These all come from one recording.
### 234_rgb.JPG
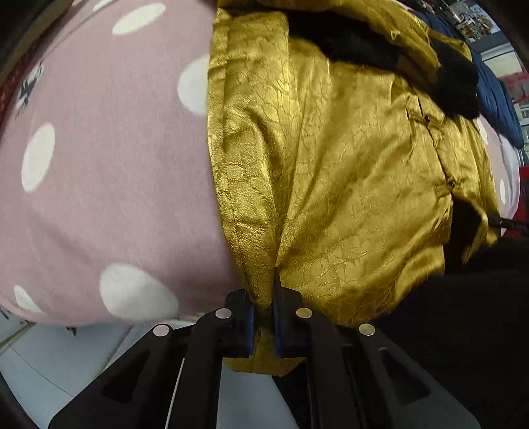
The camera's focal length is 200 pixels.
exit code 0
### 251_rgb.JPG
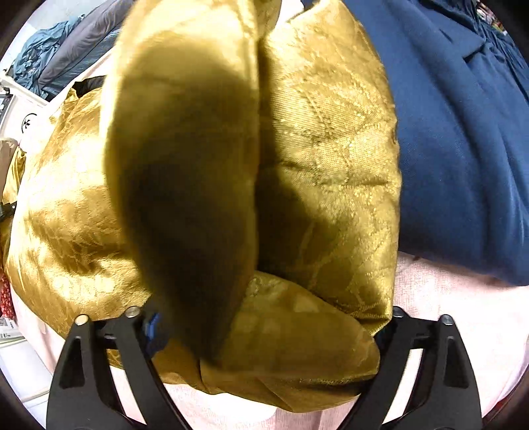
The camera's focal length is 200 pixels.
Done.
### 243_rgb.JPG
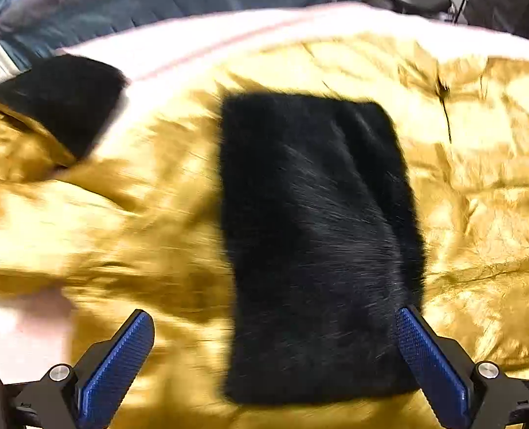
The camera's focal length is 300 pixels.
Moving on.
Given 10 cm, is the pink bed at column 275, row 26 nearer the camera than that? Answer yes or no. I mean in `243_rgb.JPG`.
No

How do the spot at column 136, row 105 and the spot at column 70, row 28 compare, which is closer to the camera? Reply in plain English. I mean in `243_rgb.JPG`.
Of the spot at column 136, row 105 and the spot at column 70, row 28, the shallower in depth is the spot at column 136, row 105.

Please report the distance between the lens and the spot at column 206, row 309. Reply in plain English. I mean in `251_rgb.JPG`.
The spot at column 206, row 309 sits 7 cm from the camera.

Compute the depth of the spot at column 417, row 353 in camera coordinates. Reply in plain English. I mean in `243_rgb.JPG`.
From the lens, the spot at column 417, row 353 is about 9 cm away.

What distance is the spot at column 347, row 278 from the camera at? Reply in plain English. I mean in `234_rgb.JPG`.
From the lens, the spot at column 347, row 278 is about 15 cm away.

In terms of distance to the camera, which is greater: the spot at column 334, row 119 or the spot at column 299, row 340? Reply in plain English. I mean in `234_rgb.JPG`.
For the spot at column 334, row 119 versus the spot at column 299, row 340, the deeper object is the spot at column 334, row 119.

